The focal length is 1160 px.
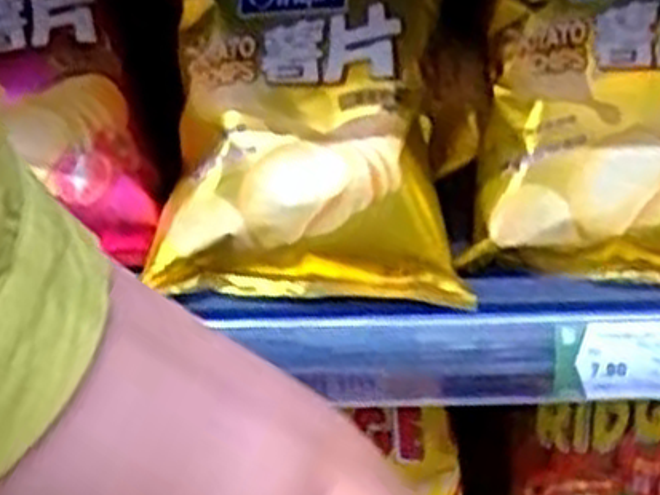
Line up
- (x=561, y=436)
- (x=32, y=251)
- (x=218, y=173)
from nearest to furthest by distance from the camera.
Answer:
1. (x=32, y=251)
2. (x=218, y=173)
3. (x=561, y=436)

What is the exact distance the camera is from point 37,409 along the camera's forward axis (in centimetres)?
24.3

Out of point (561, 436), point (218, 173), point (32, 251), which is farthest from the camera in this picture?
point (561, 436)

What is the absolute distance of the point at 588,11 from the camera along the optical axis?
57.5 centimetres

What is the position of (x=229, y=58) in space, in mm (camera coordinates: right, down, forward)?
(-50, -94, 576)

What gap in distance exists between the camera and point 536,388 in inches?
23.46

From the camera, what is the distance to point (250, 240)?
569 millimetres

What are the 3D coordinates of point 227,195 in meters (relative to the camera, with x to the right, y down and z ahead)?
(-0.050, -0.025, 0.565)

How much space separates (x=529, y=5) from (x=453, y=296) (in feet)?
0.492

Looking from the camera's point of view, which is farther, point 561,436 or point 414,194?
point 561,436

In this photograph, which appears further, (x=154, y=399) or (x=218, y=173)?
(x=218, y=173)

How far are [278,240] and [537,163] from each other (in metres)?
0.133

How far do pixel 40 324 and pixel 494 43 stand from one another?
41.0cm

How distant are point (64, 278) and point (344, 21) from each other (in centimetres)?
35.0

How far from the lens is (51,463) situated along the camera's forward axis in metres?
0.264

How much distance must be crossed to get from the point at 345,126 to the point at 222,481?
313 millimetres

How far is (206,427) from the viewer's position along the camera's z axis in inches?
10.92

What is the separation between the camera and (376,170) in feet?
1.846

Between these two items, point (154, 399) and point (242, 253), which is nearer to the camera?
point (154, 399)

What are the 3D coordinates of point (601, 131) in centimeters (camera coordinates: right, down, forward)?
(13.2, -5.6, 56.6)

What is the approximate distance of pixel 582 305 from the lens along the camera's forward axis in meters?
0.592

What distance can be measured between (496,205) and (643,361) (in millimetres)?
107

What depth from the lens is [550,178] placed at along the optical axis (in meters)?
0.575
